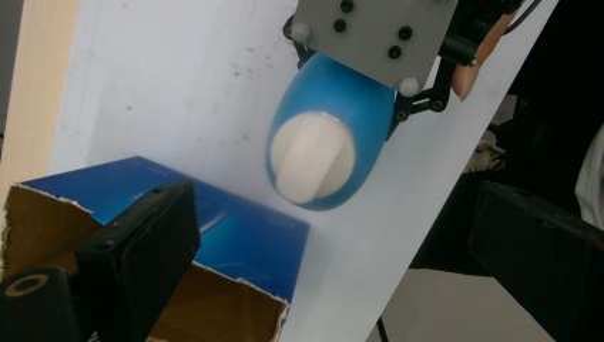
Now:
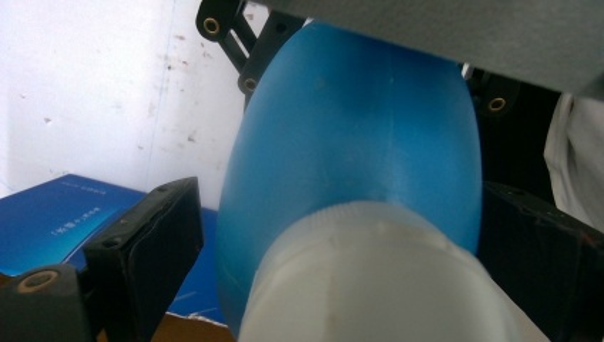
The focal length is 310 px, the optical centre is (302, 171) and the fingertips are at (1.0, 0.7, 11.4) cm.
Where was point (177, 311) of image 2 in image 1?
[227, 273]
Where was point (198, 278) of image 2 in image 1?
[244, 250]
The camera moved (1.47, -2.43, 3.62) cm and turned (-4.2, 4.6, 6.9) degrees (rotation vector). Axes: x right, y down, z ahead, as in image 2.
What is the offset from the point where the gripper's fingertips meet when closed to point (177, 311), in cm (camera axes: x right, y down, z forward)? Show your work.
In image 1: (227, 273)
Lens distortion: small
Corrected for the turn = (227, 273) rotated by (4.2, -4.6, -6.9) degrees = (214, 260)
Disparity in y = 260 - 311 = -51 px
Pixels from centre = 260 - 171 = 89 px
Depth = (focal length * move down - pixels from centre * move ahead) / disparity = (310 * (-2.43) - 89 * 3.62) / (-51) = (-753.3 - 322.18) / (-51) = -1075.48 / (-51) = 21.1 cm
Right of the camera = (x - centre x) * depth / focal length = (177 - 302) * 21.1 / 310 = -8.5 cm
Down from the camera = (y - centre y) * depth / focal length = (311 - 171) * 21.1 / 310 = 9.5 cm
From the fingertips = (right, down, depth) - fingertips = (-8.5, 9.5, 21.1) - (1.0, 0.7, 11.4) = (-9.5, 8.8, 9.7) cm
Between the fingers? no
